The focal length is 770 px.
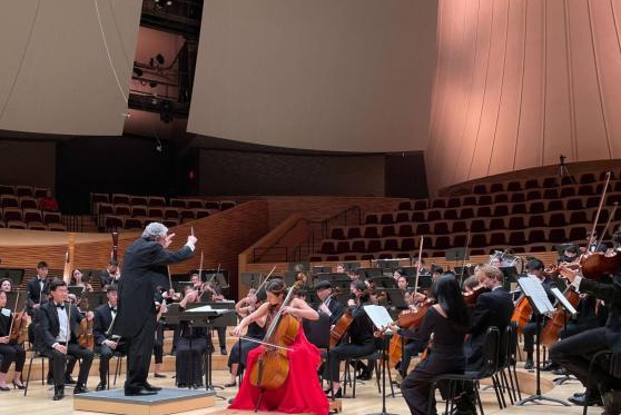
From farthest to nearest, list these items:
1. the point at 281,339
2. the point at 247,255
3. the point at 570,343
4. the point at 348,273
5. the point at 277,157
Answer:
1. the point at 277,157
2. the point at 247,255
3. the point at 348,273
4. the point at 281,339
5. the point at 570,343

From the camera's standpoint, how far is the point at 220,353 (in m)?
11.1

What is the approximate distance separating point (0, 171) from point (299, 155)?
7714 mm

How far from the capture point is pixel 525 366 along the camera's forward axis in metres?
8.12

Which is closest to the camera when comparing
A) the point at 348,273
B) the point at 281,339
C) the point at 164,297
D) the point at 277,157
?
the point at 281,339

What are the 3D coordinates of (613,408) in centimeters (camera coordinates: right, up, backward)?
(188, -125, -472)

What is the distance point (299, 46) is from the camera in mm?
18382

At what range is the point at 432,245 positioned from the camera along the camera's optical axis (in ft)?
49.9

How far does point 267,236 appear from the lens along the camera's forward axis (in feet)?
57.5

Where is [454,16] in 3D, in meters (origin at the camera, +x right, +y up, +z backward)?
(3.62, 4.80, -19.40)

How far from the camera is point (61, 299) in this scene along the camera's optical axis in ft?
26.7

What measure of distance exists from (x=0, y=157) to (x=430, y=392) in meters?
15.9

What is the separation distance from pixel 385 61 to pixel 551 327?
13631mm

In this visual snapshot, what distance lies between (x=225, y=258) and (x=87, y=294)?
8831mm

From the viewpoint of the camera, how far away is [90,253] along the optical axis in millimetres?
14956

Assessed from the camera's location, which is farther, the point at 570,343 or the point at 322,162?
the point at 322,162

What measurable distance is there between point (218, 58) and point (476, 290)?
509 inches

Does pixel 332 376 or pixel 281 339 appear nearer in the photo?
pixel 281 339

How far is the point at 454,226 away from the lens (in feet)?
50.9

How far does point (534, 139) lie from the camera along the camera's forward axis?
59.8 ft

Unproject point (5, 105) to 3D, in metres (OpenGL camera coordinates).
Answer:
(-6.37, 2.13, -16.07)

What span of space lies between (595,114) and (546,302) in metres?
12.6
